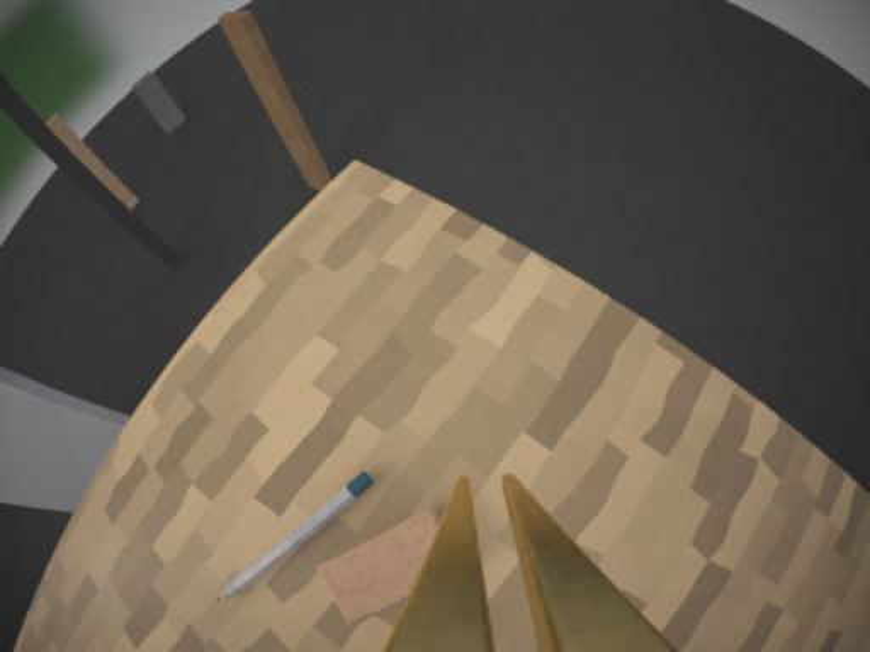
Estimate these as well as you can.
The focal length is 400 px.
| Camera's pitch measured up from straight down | 24° |
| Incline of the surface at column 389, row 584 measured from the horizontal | 0° |
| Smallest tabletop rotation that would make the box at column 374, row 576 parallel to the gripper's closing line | 30° |
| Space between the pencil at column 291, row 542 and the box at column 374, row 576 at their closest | 1.5 cm |
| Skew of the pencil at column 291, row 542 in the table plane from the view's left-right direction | 42° |
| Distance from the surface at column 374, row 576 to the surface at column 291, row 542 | 4.7 cm |
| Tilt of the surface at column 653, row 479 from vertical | 90° |
